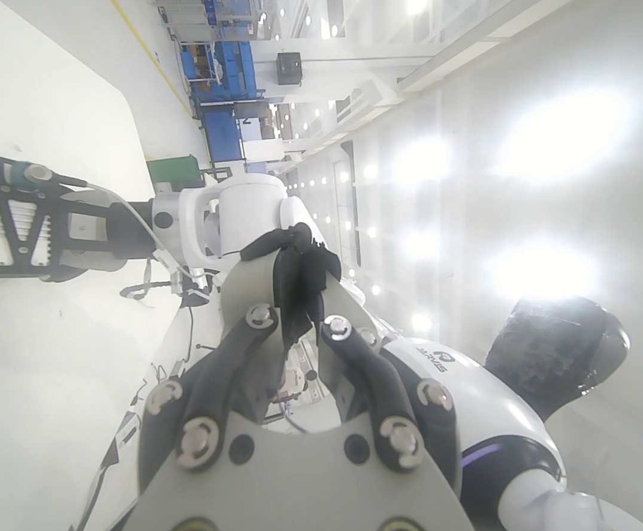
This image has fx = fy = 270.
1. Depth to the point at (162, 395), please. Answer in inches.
2.8 inches from the camera.
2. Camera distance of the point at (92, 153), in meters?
I'd say 0.455 meters.
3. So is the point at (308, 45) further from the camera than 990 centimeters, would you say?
No.
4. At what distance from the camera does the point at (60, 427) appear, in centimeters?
Around 29.8 centimeters.
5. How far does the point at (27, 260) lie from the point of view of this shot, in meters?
That's 0.143 meters.
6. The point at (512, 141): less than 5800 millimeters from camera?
Yes.
